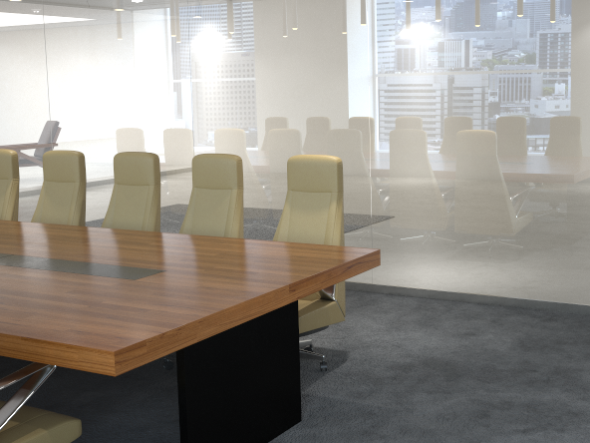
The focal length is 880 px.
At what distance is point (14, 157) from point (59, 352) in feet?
15.1

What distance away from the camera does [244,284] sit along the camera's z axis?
454 cm

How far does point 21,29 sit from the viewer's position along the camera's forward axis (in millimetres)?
10022

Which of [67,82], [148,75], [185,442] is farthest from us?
[67,82]

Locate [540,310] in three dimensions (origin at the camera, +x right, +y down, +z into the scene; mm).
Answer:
(2042, 742, 7264)

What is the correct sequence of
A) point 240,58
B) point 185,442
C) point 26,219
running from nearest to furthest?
point 185,442 → point 240,58 → point 26,219

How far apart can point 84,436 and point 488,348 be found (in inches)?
113

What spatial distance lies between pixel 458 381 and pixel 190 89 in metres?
4.53

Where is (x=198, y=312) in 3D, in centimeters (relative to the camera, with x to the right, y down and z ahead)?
(-43, 41, 401)

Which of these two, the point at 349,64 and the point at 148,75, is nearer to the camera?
the point at 349,64

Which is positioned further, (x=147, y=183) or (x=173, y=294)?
(x=147, y=183)

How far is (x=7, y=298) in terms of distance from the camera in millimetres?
4416

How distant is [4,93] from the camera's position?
1032cm

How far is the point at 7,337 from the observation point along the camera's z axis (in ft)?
12.4

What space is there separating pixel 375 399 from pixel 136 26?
17.4 ft

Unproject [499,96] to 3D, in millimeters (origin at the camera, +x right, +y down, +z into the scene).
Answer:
(1695, -1036, 7211)

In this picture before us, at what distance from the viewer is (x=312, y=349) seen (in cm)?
629

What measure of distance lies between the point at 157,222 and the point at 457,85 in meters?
2.74

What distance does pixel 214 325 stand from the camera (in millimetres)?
4004

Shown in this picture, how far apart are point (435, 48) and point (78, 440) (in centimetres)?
437

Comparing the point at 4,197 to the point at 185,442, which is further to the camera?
the point at 4,197

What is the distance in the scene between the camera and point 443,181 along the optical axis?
7.59m

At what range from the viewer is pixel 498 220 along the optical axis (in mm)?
7372
